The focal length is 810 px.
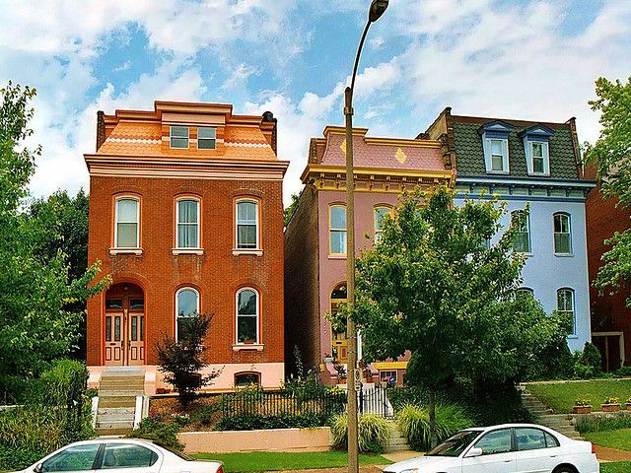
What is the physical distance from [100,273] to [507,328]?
52.3 feet

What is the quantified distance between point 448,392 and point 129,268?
1229 centimetres

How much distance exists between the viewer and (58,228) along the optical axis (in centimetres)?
3659

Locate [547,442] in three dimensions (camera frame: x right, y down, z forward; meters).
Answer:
(4.51, 4.01, 15.75)

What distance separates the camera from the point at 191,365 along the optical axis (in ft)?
80.8

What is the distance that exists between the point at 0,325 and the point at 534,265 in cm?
2341

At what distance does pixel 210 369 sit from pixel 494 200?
13.7 metres

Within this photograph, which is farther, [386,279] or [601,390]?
[601,390]

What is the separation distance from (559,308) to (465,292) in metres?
17.8

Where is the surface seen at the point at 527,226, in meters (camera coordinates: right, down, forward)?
(9.00, -0.44, 34.34)

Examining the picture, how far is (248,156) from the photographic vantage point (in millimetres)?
30891

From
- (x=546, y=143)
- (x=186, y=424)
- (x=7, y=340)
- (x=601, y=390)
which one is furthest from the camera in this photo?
(x=546, y=143)

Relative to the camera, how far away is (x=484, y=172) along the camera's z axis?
33.8 m

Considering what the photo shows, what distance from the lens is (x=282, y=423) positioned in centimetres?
2270

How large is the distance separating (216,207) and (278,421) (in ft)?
33.4

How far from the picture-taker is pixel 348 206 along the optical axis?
585 inches

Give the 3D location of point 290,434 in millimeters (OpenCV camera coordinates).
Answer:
(-693, 5450, 22359)

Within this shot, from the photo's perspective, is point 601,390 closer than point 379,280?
No

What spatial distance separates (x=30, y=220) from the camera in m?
18.5

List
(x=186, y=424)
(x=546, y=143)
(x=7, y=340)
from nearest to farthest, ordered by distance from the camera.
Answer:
1. (x=7, y=340)
2. (x=186, y=424)
3. (x=546, y=143)

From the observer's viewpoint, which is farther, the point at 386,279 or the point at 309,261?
the point at 309,261

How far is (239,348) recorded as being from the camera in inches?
1172

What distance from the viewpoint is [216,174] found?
99.8 ft
